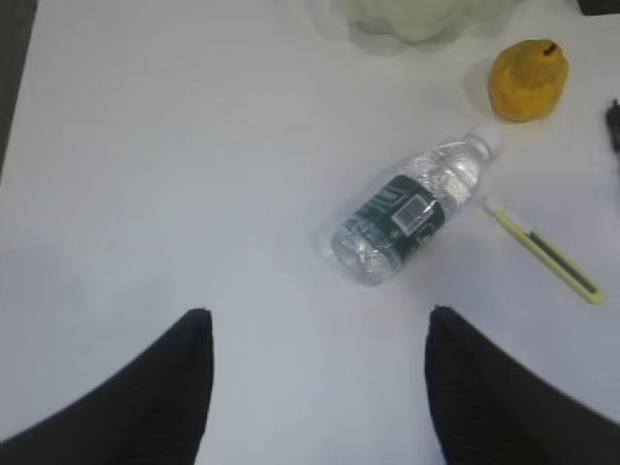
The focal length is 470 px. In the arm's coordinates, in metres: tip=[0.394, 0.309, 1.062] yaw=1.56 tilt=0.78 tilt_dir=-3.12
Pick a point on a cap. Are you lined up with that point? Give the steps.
Cap: at (487, 138)
Going straight down, the gripper lands at: (327, 398)
Offset right in the image ≈ 0.144 m
Offset up in the image ≈ 0.215 m
Image right, in the arm's axes = (cos(yaw), sin(yaw)) = (cos(1.56), sin(1.56)) = (0.011, 1.000)
Image up, in the arm's axes = (-sin(yaw), cos(yaw)) = (-1.000, 0.011)
Move = offset right × image right + offset up × image up = 0.144 × (0.011, 1.000) + 0.215 × (-1.000, 0.011) = (-0.213, 0.146) m
Goal = tip + move = (0.394, 0.309) + (-0.213, 0.146) = (0.181, 0.455) m
Length of the move = √((-0.213)² + 0.146²) = 0.258 m
Lined up (within 0.02 m)? 0.258 ≥ 0.02, so no
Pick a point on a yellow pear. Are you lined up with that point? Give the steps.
Yellow pear: at (530, 70)
Going straight down, the gripper lands at: (327, 398)
Offset right in the image ≈ 0.179 m
Offset up in the image ≈ 0.266 m
Image right, in the arm's axes = (cos(yaw), sin(yaw)) = (cos(1.56), sin(1.56)) = (0.011, 1.000)
Image up, in the arm's axes = (-sin(yaw), cos(yaw)) = (-1.000, 0.011)
Move = offset right × image right + offset up × image up = 0.179 × (0.011, 1.000) + 0.266 × (-1.000, 0.011) = (-0.264, 0.182) m
Goal = tip + move = (0.394, 0.309) + (-0.264, 0.182) = (0.130, 0.491) m
Length of the move = √((-0.264)² + 0.182²) = 0.321 m
Lined up (within 0.02 m)? 0.321 ≥ 0.02, so no
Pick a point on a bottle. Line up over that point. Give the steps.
Bottle: at (380, 236)
Going straight down, the gripper lands at: (327, 398)
Offset right in the image ≈ 0.043 m
Offset up in the image ≈ 0.116 m
Image right, in the arm's axes = (cos(yaw), sin(yaw)) = (cos(1.56), sin(1.56)) = (0.011, 1.000)
Image up, in the arm's axes = (-sin(yaw), cos(yaw)) = (-1.000, 0.011)
Move = offset right × image right + offset up × image up = 0.043 × (0.011, 1.000) + 0.116 × (-1.000, 0.011) = (-0.116, 0.044) m
Goal = tip + move = (0.394, 0.309) + (-0.116, 0.044) = (0.278, 0.353) m
Length of the move = √((-0.116)² + 0.044²) = 0.124 m
Lined up to begin with (within 0.02 m)? 0.124 ≥ 0.02, so no
